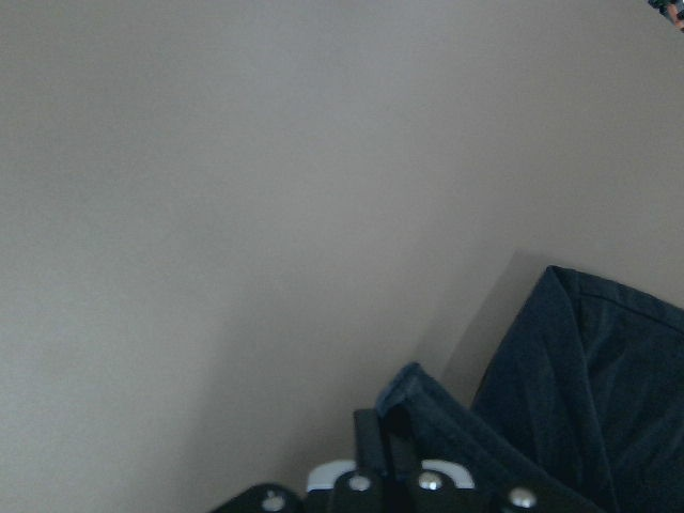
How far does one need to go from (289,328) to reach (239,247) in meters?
0.047

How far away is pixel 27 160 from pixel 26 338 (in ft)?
0.265

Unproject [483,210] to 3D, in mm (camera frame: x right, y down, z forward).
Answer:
(83, -29, 293)

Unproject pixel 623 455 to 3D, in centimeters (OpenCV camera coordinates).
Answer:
(15.5, 10.9, 27.3)

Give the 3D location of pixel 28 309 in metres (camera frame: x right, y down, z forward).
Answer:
(-0.130, 0.021, 0.206)

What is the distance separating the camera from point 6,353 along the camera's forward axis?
0.651 ft

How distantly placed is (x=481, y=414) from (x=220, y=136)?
19.8cm

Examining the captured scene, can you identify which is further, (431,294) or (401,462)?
(431,294)

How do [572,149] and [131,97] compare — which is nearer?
[131,97]

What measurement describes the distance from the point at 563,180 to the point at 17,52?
0.310m

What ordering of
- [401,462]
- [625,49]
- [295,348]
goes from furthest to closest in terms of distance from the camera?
[625,49] → [295,348] → [401,462]

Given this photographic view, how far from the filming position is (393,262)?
266 millimetres

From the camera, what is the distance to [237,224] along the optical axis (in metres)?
0.247

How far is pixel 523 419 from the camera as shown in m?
0.263

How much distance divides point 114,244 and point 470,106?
0.221 metres

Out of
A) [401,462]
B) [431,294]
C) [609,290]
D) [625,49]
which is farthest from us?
[625,49]

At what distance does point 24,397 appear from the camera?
7.73 inches

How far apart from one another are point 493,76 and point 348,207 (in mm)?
142

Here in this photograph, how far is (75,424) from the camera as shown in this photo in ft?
0.654

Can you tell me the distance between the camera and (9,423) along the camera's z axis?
19.1cm

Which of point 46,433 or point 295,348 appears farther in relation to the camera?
point 295,348

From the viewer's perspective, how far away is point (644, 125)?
347 millimetres

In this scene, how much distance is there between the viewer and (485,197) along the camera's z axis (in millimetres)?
296
